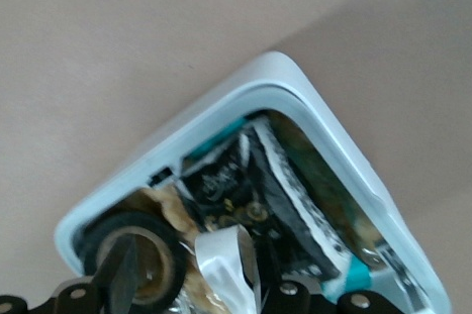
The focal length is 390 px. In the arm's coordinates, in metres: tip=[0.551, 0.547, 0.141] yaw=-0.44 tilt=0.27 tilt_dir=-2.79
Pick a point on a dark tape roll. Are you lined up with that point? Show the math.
Dark tape roll: at (161, 251)
Going straight down, the gripper lands at: (203, 227)
Error right in the image: about -0.021 m
Error up in the image: about -0.014 m
Image right, in the arm's axes = (cos(yaw), sin(yaw)) = (cos(-0.44), sin(-0.44)) = (0.905, -0.426)
Image up, in the arm's axes = (-sin(yaw), cos(yaw)) = (0.426, 0.905)
Move = error right * image right + error up * image up = -0.021 * (0.905, -0.426) + (-0.014) * (0.426, 0.905) = (-0.025, -0.004) m
Target = tip + move = (0.551, 0.547) + (-0.025, -0.004) = (0.526, 0.543) m
Length of the move = sqrt((-0.025)^2 + (-0.004)^2) = 0.025 m
Lined up (within 0.02 m)? 0.025 >= 0.02, so no
